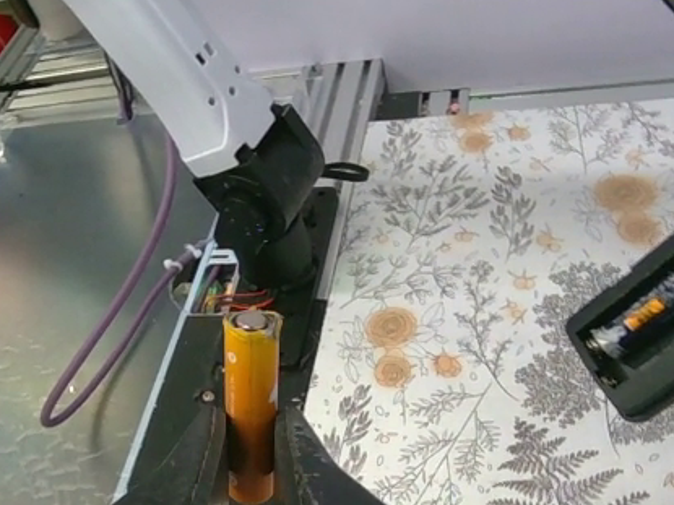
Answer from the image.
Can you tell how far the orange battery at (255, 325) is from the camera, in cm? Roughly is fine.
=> 13 centimeters.
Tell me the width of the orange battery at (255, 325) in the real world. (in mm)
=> 10 millimeters.
